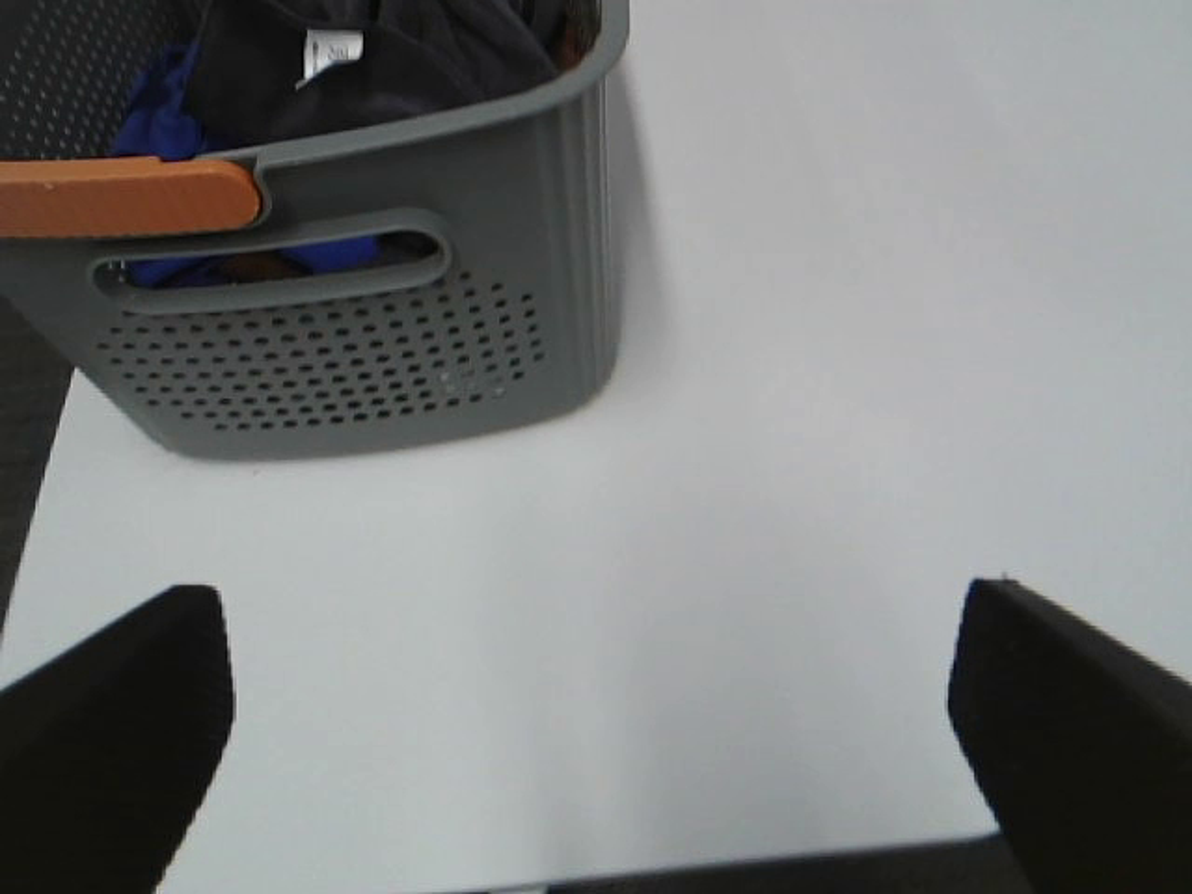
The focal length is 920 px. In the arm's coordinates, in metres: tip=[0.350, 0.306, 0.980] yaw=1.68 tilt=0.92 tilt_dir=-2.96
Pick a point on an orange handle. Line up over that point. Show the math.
Orange handle: at (121, 196)
Spot straight below the gripper: (639, 856)
Offset right in the image ≈ -0.143 m
Offset up in the image ≈ 0.160 m
Image right, in the arm's axes = (cos(yaw), sin(yaw)) = (cos(1.68), sin(1.68)) = (-0.109, 0.994)
Image up, in the arm's axes = (-sin(yaw), cos(yaw)) = (-0.994, -0.109)
Move = offset right × image right + offset up × image up = -0.143 × (-0.109, 0.994) + 0.160 × (-0.994, -0.109) = (-0.143, -0.160) m
Target = tip + move = (0.350, 0.306) + (-0.143, -0.160) = (0.207, 0.146) m
Length of the move = √((-0.143)² + (-0.160)²) = 0.215 m
Lined up before the move (within 0.02 m)? 0.215 ≥ 0.02, so no
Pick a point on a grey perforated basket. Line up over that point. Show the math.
Grey perforated basket: at (354, 364)
Spot straight below the gripper: (639, 856)
Offset right in the image ≈ -0.109 m
Offset up in the image ≈ 0.173 m
Image right, in the arm's axes = (cos(yaw), sin(yaw)) = (cos(1.68), sin(1.68)) = (-0.109, 0.994)
Image up, in the arm's axes = (-sin(yaw), cos(yaw)) = (-0.994, -0.109)
Move = offset right × image right + offset up × image up = -0.109 × (-0.109, 0.994) + 0.173 × (-0.994, -0.109) = (-0.160, -0.127) m
Target = tip + move = (0.350, 0.306) + (-0.160, -0.127) = (0.190, 0.179) m
Length of the move = √((-0.160)² + (-0.127)²) = 0.204 m
Lined up before the move (within 0.02 m)? 0.204 ≥ 0.02, so no
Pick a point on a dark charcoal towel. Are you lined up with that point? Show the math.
Dark charcoal towel: at (421, 56)
Spot straight below the gripper: (639, 856)
Offset right in the image ≈ -0.088 m
Offset up in the image ≈ 0.319 m
Image right, in the arm's axes = (cos(yaw), sin(yaw)) = (cos(1.68), sin(1.68)) = (-0.109, 0.994)
Image up, in the arm's axes = (-sin(yaw), cos(yaw)) = (-0.994, -0.109)
Move = offset right × image right + offset up × image up = -0.088 × (-0.109, 0.994) + 0.319 × (-0.994, -0.109) = (-0.307, -0.122) m
Target = tip + move = (0.350, 0.306) + (-0.307, -0.122) = (0.043, 0.184) m
Length of the move = √((-0.307)² + (-0.122)²) = 0.330 m
Lined up (within 0.02 m)? 0.330 ≥ 0.02, so no
